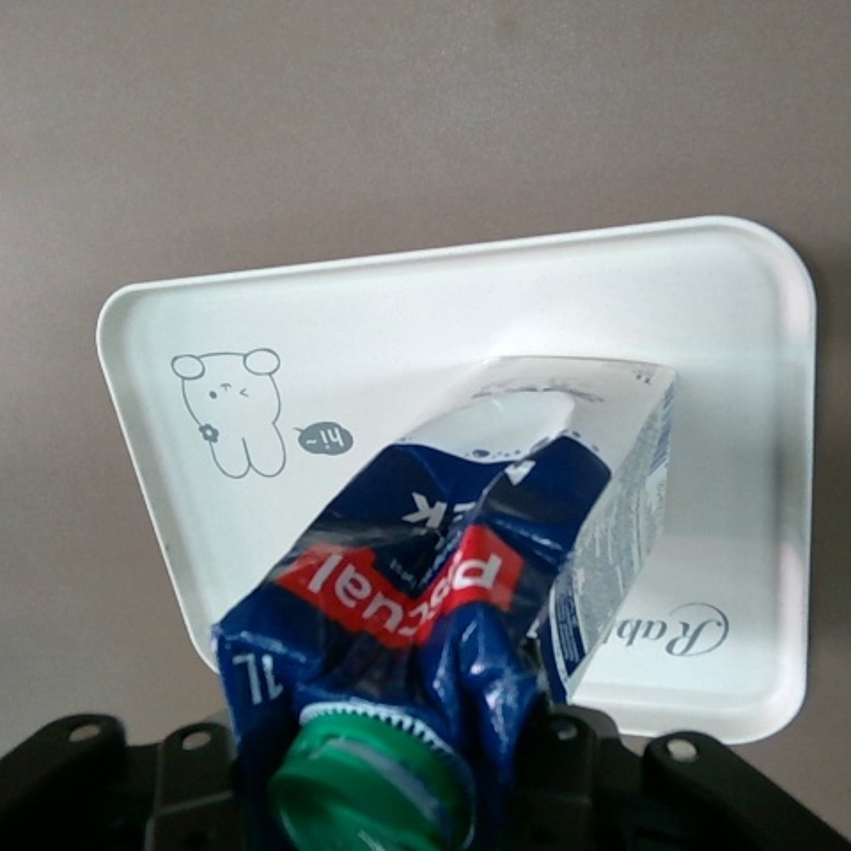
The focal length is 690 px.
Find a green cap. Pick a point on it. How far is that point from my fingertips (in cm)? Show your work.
Where the fingertips would meet: at (446, 678), depth ≈ 16.4 cm
Green cap: at (359, 784), depth ≈ 9.5 cm
Forward = object depth - fingertip depth = 9.5 - 16.4 = -6.9 cm
Right of the fingertips ≈ -0.8 cm
Down from the fingertips ≈ -1.0 cm
Distance = √(forward² + right² + down²) = √((-6.9)² + (-0.8)² + (-1.0)²) = 7.0 cm
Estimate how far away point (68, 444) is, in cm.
35.3
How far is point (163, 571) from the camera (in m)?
0.366
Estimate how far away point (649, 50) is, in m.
0.218
